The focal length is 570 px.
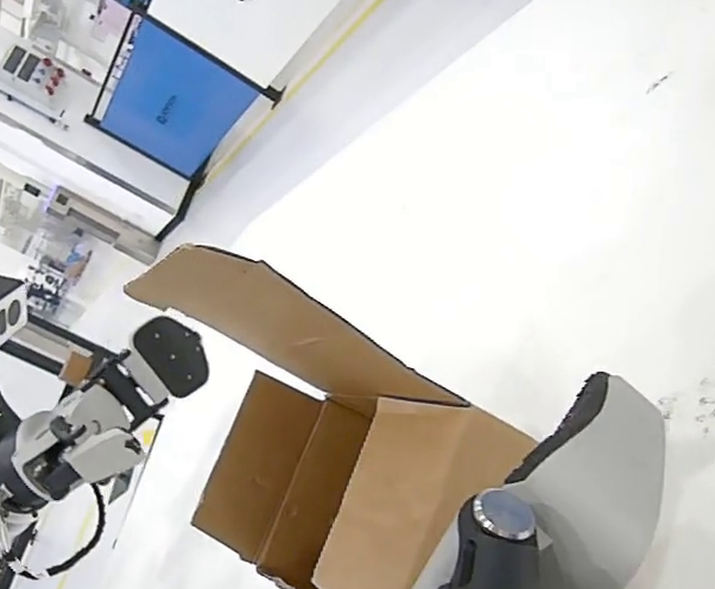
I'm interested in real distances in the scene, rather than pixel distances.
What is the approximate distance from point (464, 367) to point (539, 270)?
0.199 ft

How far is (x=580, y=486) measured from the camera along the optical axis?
0.09m

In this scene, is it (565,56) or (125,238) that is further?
(125,238)

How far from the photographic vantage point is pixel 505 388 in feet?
0.94

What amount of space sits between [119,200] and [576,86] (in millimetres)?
4160

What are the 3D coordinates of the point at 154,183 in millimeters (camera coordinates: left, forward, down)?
(1593, 4108, -807)

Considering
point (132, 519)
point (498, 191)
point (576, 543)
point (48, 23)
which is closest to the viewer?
point (576, 543)

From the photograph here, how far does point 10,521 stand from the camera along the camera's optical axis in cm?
32.0

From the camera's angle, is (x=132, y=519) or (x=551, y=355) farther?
(x=132, y=519)

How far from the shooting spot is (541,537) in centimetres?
8.5

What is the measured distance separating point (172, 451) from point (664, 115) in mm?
526

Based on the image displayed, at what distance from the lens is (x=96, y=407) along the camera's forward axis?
327mm

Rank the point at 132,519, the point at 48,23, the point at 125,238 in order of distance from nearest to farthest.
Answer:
the point at 132,519
the point at 125,238
the point at 48,23

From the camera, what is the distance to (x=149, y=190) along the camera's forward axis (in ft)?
13.36

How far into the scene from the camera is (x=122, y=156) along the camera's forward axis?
155.76 inches

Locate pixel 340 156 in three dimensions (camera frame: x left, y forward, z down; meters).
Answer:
(0.033, 0.605, -0.135)

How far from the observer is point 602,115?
0.33 m

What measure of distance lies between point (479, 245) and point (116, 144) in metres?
4.16

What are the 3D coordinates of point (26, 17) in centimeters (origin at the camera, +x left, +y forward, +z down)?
(293.7, 462.0, -245.3)

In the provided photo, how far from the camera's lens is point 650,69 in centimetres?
31.8

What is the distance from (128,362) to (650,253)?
28.9 cm

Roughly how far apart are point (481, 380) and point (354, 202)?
265 mm

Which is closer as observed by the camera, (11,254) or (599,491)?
(599,491)
